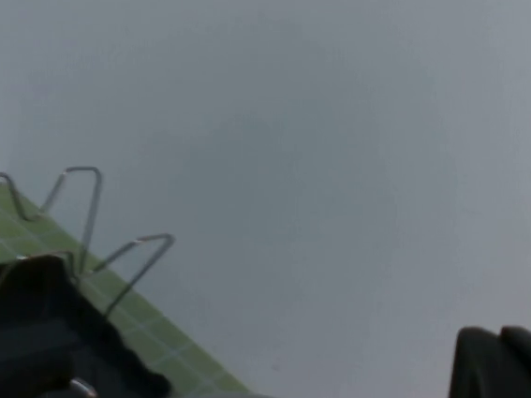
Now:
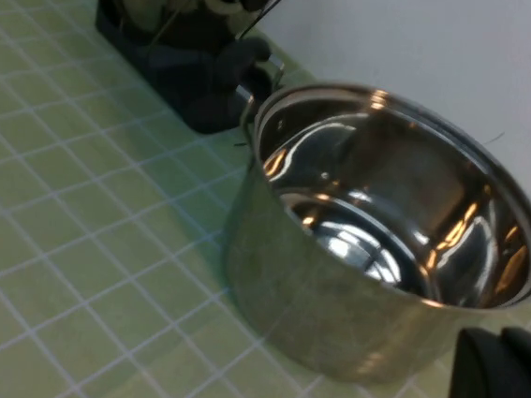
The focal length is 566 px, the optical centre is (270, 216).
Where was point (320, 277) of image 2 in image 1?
out of view
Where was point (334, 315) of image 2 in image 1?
out of view
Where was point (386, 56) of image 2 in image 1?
[268, 338]
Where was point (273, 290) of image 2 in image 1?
out of view
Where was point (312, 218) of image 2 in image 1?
out of view
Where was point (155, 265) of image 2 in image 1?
out of view
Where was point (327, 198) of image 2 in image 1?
out of view
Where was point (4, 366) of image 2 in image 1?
out of view
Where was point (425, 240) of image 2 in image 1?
out of view
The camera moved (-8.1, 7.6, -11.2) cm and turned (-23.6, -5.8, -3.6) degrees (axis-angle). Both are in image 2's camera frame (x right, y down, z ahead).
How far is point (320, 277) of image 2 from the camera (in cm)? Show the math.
In image 1: out of view, so can't triangulate
Depth by eye ≈ 35.3 cm
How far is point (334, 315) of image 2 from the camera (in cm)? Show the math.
In image 1: out of view, so can't triangulate
Depth by eye ≈ 37.0 cm
